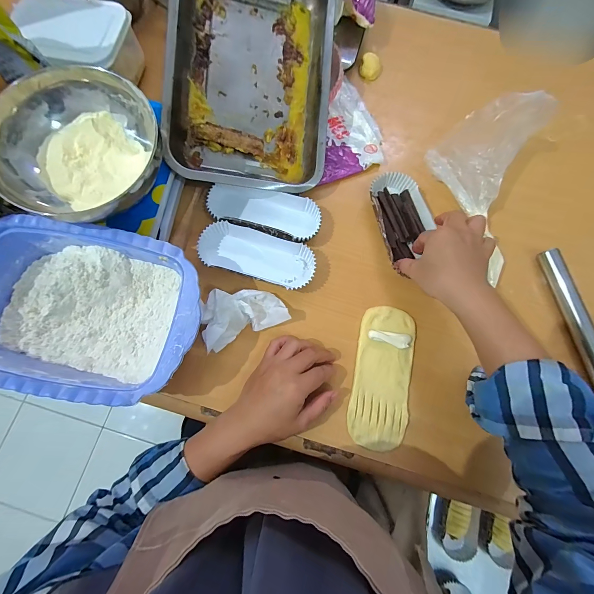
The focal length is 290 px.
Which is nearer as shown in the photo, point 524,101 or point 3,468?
point 524,101

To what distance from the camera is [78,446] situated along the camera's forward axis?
1484 mm

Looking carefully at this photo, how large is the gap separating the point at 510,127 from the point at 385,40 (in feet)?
0.921

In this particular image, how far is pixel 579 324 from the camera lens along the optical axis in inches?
14.16

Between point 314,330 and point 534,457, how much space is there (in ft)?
0.781

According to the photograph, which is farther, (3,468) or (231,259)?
(3,468)

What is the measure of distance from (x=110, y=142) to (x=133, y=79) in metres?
0.147

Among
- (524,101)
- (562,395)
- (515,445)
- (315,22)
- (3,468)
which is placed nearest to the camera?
(562,395)

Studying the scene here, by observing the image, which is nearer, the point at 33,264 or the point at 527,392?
the point at 527,392

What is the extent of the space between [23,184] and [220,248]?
204mm

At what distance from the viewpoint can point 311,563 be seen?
178 millimetres

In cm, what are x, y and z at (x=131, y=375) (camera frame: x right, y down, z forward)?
(-17.9, 8.5, 31.3)

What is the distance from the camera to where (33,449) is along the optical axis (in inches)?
52.47

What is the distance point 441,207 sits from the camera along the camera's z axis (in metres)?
0.420

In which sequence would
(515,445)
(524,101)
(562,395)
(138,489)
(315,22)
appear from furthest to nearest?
(315,22)
(524,101)
(138,489)
(515,445)
(562,395)

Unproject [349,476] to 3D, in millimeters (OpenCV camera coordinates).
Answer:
(72, 249, 402)

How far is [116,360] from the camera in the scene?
0.328 metres

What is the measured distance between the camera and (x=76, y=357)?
33.3 centimetres

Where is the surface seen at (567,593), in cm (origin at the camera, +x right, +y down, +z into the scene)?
(16.8, 18.4, 18.0)

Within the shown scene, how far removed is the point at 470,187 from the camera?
396 mm

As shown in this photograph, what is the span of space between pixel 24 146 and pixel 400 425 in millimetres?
523

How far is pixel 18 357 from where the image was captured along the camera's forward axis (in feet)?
1.071

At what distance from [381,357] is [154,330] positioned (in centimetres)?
27.6
